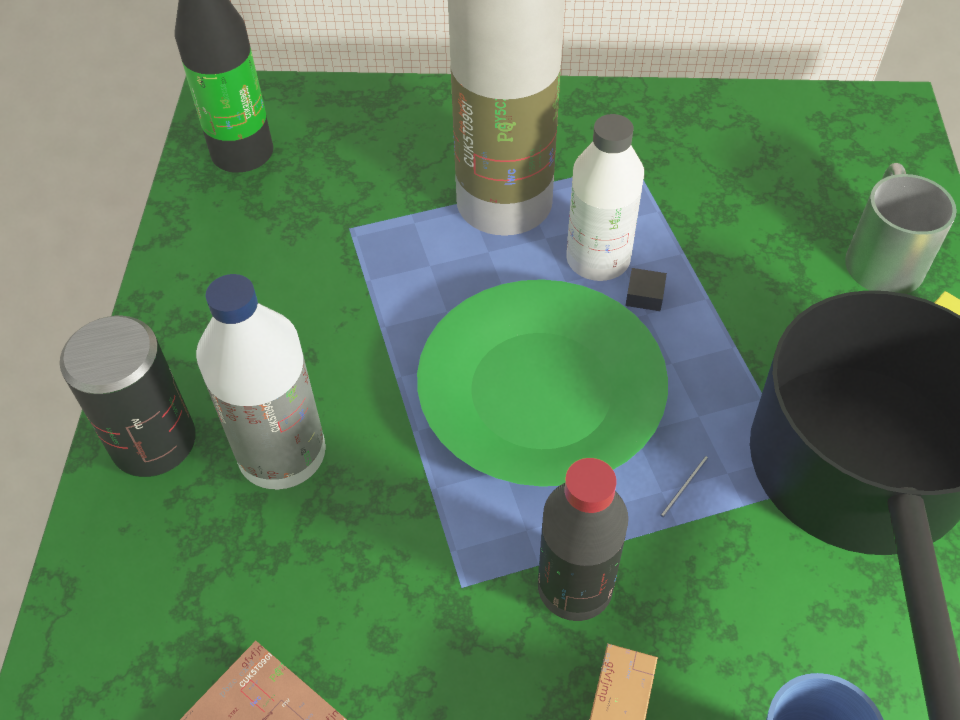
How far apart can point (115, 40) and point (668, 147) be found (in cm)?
173.0

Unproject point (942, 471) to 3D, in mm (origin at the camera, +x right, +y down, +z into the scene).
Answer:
(347, 84, 789)

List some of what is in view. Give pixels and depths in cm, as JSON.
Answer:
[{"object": "bottle", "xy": [260, 386], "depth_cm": 68.5}]

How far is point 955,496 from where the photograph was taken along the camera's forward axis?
683mm

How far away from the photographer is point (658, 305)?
0.880 metres

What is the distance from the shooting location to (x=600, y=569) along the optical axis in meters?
0.664

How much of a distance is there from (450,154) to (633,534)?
422mm

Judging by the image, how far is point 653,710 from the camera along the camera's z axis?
27.27 inches

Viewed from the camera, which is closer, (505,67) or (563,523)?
(563,523)

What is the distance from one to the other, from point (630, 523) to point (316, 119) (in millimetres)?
517

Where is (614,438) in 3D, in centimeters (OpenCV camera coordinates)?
(10.2, 6.0, 80.0)

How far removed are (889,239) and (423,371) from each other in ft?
1.277

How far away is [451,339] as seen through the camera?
33.53 inches

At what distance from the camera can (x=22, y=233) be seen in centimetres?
199.6

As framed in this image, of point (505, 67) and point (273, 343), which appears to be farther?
point (505, 67)

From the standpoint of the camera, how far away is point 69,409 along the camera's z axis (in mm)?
1762

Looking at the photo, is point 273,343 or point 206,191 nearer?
point 273,343

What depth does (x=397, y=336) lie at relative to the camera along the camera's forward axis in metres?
0.874
